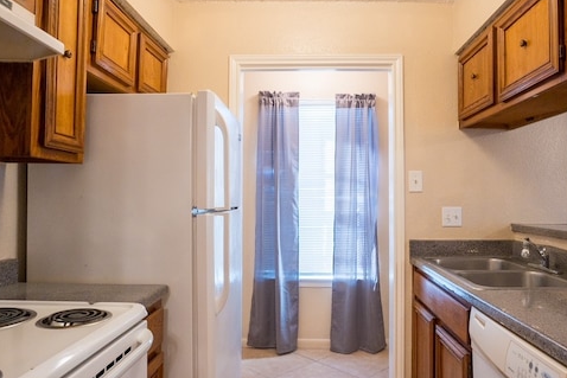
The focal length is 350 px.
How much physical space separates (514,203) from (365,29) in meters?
1.39

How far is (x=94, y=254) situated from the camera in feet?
4.95

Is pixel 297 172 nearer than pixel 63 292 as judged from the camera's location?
No

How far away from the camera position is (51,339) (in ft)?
2.98

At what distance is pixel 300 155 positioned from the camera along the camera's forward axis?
3.04 meters

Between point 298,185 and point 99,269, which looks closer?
point 99,269

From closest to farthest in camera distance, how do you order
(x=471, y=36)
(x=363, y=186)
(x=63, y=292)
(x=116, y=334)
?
(x=116, y=334), (x=63, y=292), (x=471, y=36), (x=363, y=186)

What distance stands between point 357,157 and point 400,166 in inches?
32.1

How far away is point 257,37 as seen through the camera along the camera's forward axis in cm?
217

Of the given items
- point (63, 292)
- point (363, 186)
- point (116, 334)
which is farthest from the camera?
point (363, 186)

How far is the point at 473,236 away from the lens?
6.62 ft

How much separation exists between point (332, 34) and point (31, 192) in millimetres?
1746

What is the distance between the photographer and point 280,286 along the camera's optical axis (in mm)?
2873

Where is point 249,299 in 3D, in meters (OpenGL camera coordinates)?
(-0.27, -0.93, -3.01)

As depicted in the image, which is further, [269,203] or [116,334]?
[269,203]

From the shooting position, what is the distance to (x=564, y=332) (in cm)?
84

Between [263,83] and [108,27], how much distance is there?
59.7 inches

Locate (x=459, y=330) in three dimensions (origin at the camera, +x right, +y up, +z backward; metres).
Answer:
(0.72, -0.57, -1.38)

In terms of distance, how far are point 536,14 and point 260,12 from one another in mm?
1482

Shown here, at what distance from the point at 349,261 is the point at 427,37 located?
176 cm

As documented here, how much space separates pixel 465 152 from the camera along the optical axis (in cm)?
204

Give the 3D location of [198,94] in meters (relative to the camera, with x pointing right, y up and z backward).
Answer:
(-0.35, 0.40, -1.50)

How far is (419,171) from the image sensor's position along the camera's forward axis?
6.78 feet
